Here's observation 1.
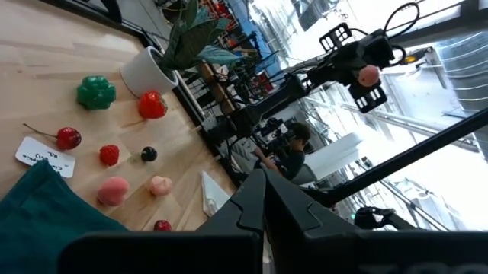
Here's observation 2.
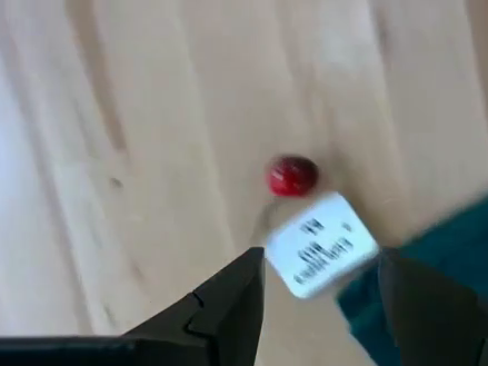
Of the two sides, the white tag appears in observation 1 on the left.
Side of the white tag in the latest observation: right.
